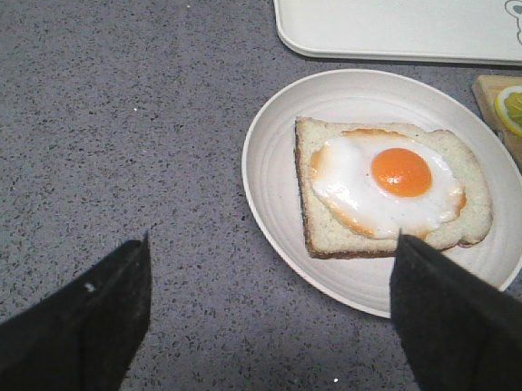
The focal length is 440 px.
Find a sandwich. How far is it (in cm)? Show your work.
Location: (386, 182)
Endpoints: (298, 188), (486, 182)
Apparent span = sqrt((486 - 298)^2 + (188 - 182)^2) = 188 px
True span: about 13.5 cm
Depth = focal length * true span / apparent span = 440 * 13.5 / 188 = 31.6 cm
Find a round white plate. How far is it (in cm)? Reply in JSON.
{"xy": [279, 200], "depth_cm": 30.7}
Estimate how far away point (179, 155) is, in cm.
32.3
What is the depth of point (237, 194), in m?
0.310
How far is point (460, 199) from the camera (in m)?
0.305
